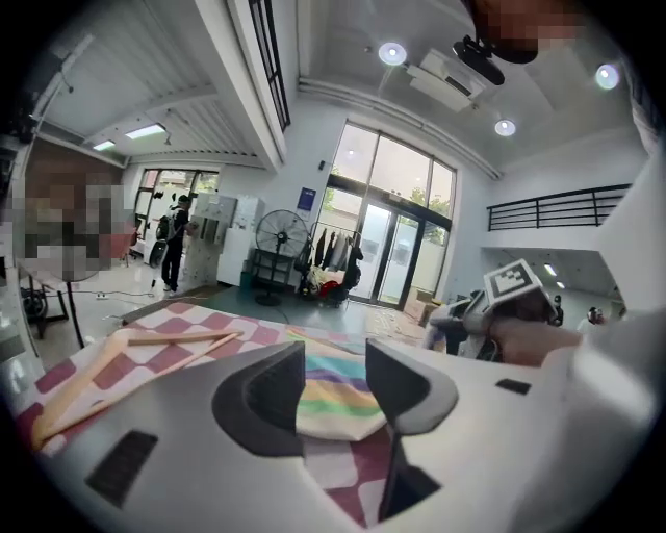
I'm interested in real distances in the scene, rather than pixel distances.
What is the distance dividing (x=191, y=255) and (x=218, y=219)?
90.0cm

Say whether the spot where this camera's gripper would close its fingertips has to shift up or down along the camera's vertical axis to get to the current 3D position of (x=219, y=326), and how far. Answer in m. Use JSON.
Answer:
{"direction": "down", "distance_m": 0.101}

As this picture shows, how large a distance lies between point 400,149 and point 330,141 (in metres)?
1.947

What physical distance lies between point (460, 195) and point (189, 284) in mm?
6815

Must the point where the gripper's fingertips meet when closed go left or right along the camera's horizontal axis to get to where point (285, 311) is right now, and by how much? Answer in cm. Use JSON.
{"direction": "left", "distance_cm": 70.2}

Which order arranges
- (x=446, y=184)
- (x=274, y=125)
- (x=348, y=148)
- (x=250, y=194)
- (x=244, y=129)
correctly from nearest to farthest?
(x=244, y=129)
(x=274, y=125)
(x=250, y=194)
(x=348, y=148)
(x=446, y=184)

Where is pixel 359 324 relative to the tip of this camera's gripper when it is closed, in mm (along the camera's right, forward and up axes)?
(405, 2284, -896)

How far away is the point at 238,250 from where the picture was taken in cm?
249.4

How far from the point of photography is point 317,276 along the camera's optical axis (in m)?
3.043

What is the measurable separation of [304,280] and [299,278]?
8.35 inches

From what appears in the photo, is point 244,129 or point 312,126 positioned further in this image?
point 312,126

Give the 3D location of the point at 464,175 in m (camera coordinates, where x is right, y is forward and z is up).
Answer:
(3.850, 3.433, 2.637)

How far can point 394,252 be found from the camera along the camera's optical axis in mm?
3682

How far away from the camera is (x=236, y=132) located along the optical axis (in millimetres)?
1922

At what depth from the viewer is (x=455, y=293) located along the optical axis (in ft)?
11.868

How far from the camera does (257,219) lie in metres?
2.745

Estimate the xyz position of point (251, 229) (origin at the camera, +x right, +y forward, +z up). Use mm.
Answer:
(-1489, 2615, 641)

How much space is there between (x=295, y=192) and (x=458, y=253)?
432.7 cm

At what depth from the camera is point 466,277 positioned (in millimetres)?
3644

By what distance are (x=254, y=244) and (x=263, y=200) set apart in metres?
0.944

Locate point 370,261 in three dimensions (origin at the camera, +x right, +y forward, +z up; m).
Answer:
(0.881, 3.635, 0.073)

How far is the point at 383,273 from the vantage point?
3.669 metres

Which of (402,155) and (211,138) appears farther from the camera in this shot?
(402,155)

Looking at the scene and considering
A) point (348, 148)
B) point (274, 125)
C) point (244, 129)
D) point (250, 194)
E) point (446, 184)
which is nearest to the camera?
point (244, 129)

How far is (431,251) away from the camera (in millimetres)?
3797

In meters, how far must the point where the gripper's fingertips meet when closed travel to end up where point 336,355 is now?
0.226

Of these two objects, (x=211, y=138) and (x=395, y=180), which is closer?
(x=211, y=138)
